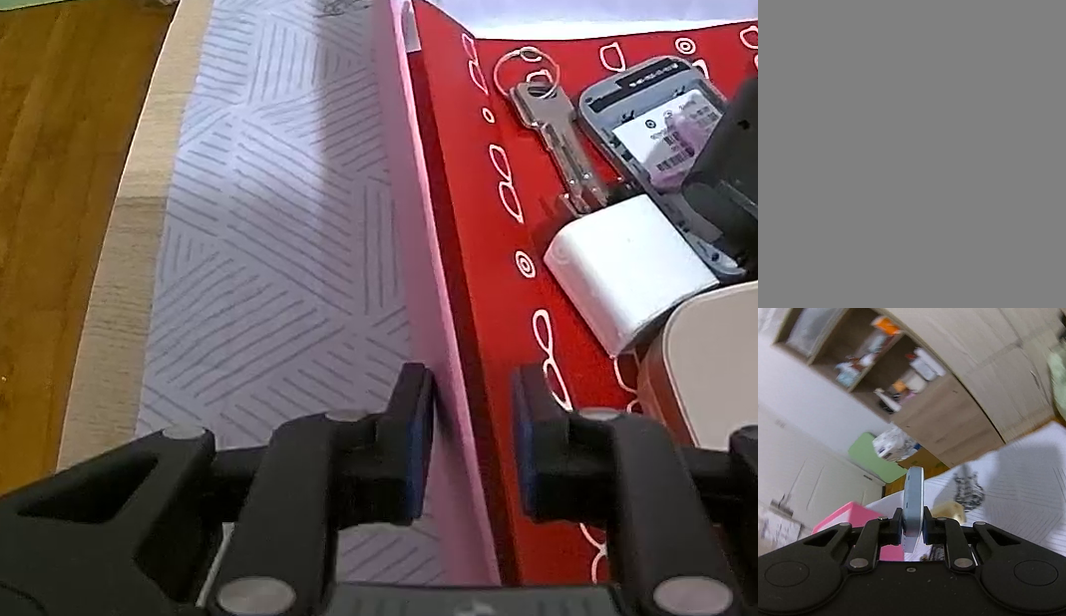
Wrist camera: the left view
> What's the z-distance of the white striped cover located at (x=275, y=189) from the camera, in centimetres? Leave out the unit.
29.0
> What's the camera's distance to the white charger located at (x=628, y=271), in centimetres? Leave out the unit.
23.3
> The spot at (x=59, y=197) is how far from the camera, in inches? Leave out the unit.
48.6
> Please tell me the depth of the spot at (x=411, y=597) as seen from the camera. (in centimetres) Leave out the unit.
6.5
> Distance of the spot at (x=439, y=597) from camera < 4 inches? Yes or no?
Yes.
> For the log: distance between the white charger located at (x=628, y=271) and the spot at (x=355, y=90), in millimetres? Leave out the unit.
147
